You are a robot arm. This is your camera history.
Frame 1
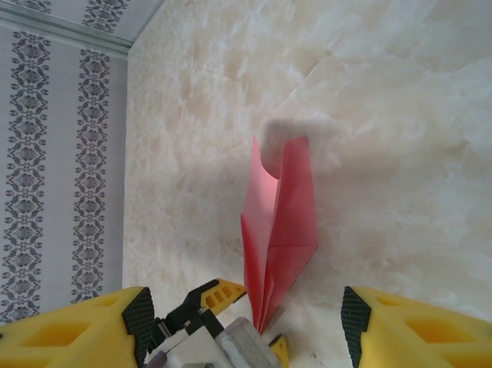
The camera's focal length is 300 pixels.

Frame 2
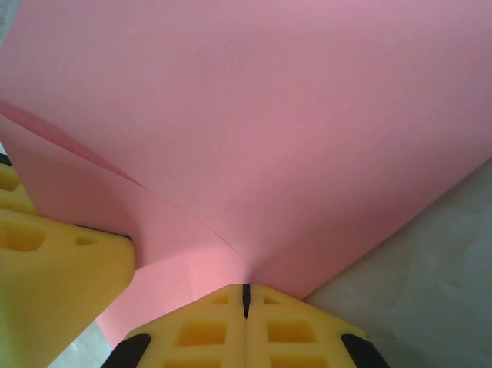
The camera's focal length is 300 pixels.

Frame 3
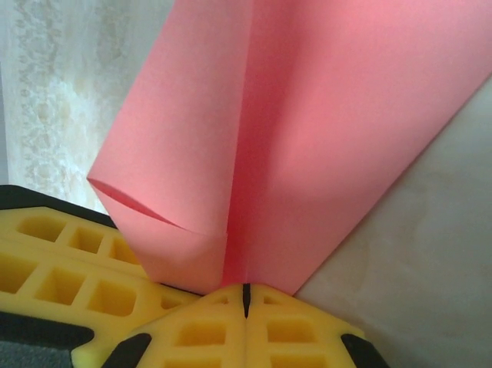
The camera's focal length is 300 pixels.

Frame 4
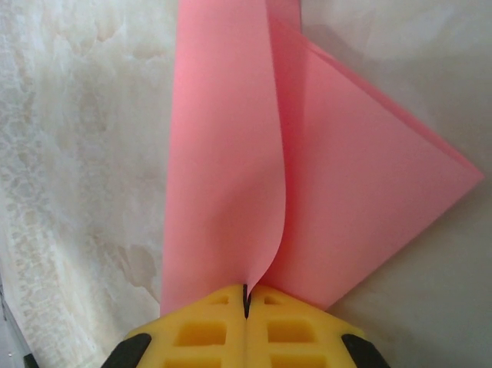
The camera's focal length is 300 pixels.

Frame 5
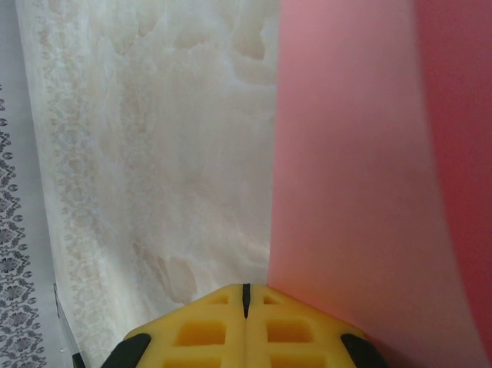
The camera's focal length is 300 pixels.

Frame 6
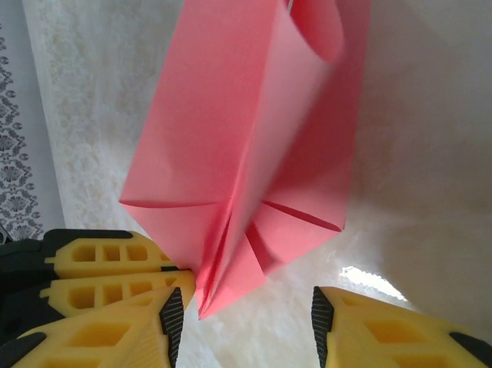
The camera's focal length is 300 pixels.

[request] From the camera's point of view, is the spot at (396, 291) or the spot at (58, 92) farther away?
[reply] spot at (58, 92)
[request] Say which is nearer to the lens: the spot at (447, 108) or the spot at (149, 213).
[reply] spot at (447, 108)
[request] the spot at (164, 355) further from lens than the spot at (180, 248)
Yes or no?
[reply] no
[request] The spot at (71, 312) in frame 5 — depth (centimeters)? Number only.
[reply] 47.2
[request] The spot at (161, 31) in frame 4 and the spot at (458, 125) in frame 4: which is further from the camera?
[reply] spot at (161, 31) in frame 4
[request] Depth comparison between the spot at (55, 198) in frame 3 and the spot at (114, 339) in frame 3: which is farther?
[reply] spot at (55, 198) in frame 3
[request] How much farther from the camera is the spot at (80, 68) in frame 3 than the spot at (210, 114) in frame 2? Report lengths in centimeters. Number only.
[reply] 11.3
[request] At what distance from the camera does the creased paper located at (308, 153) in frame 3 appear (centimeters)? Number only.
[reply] 7.5
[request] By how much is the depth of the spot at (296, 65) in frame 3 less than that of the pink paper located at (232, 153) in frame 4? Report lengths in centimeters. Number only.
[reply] 2.1
